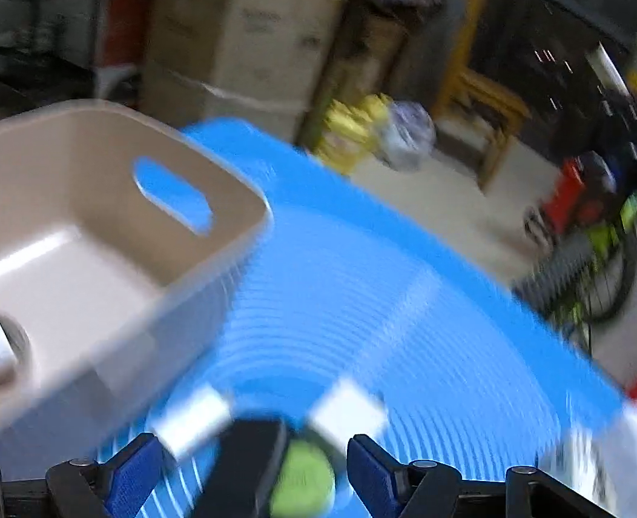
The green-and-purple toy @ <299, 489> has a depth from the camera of twenty-three centimetres.
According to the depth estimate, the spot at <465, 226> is one hundred sixty-five centimetres from the camera.
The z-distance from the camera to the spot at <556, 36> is two hundred forty-two centimetres.
